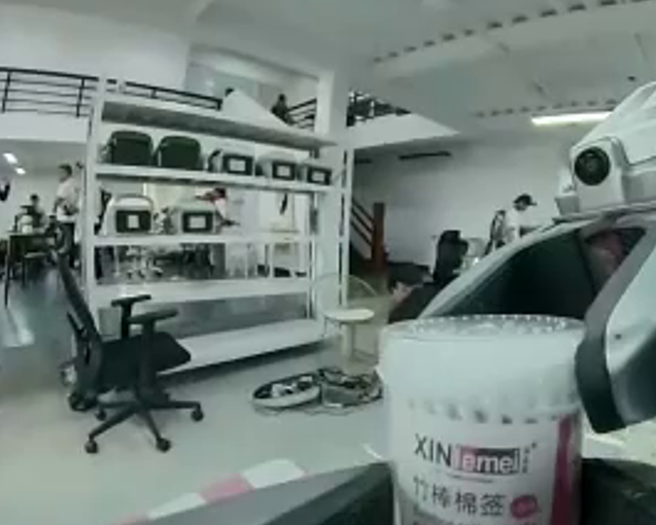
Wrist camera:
Seen from the camera, which is farther off, point <206, 432> or point <290, 174>? -> point <290, 174>
With point <157, 241> as zero, what's the depth of point <280, 43> (m)? -> 0.87
From the camera, how far is point <461, 70> (m)? -> 3.69
what's the real distance point <206, 432> to point <290, 174>
Measure in m. -> 2.03
Depth of point <211, 471> from the viewer (m)? -> 1.76
depth from camera for point <377, 424>
Measure in m. -> 2.13
